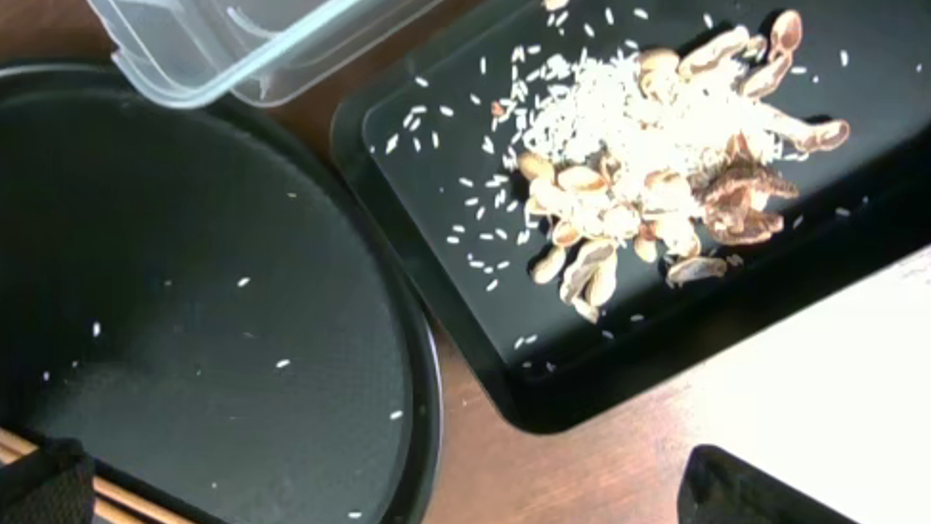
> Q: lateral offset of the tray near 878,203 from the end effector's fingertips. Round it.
Should be 9 inches to the right.
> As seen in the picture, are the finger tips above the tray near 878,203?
No.
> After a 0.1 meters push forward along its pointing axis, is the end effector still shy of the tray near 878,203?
Yes.
